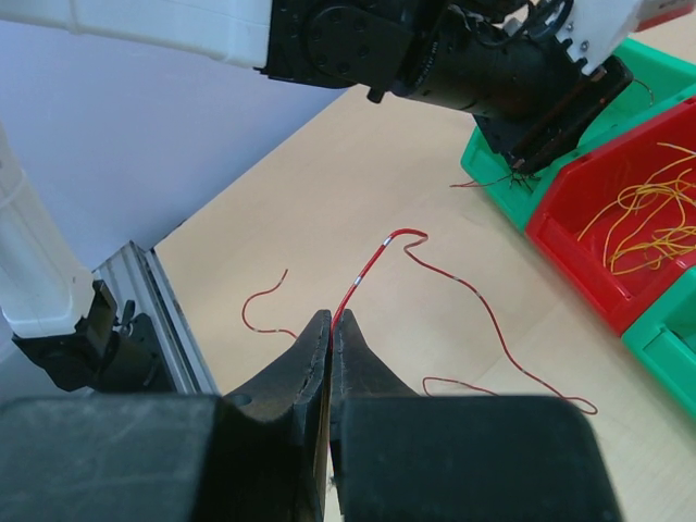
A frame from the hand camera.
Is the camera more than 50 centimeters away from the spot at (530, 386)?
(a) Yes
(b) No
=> (b) No
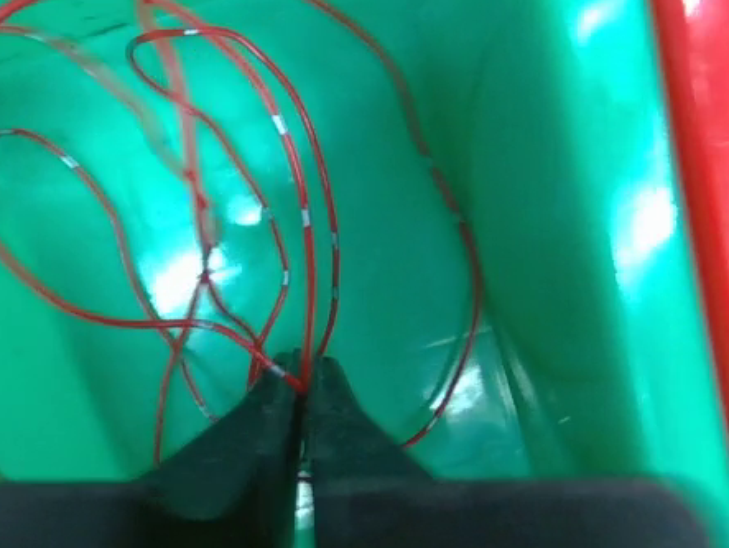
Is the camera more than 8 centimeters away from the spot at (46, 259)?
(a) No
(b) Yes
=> (b) Yes
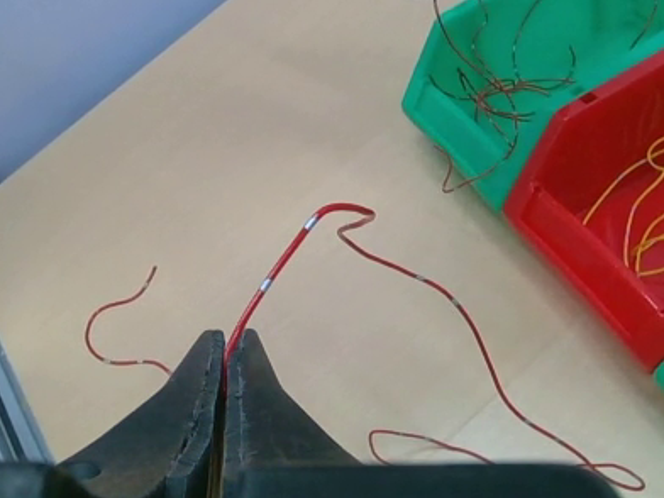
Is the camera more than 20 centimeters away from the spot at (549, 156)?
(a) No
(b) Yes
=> (b) Yes
